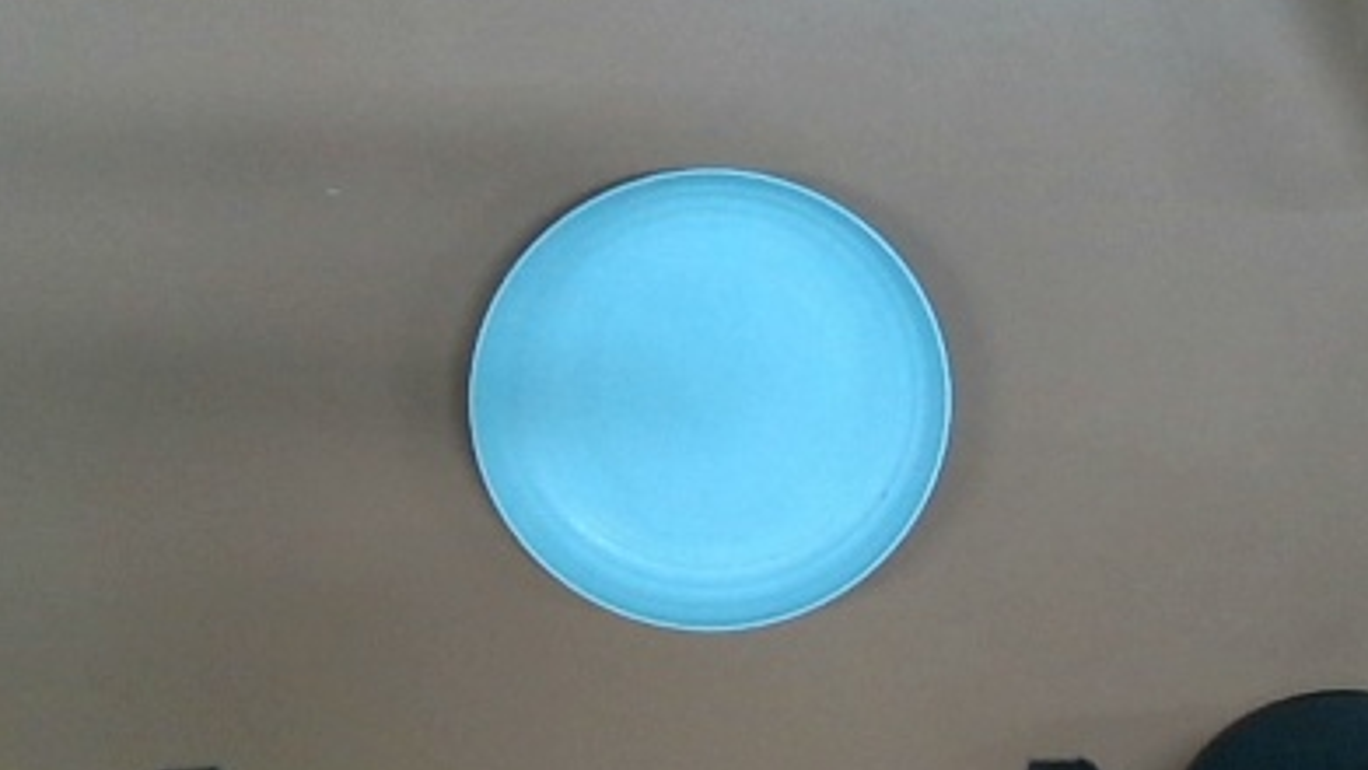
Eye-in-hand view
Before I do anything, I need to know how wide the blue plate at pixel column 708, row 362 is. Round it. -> ~20 centimetres
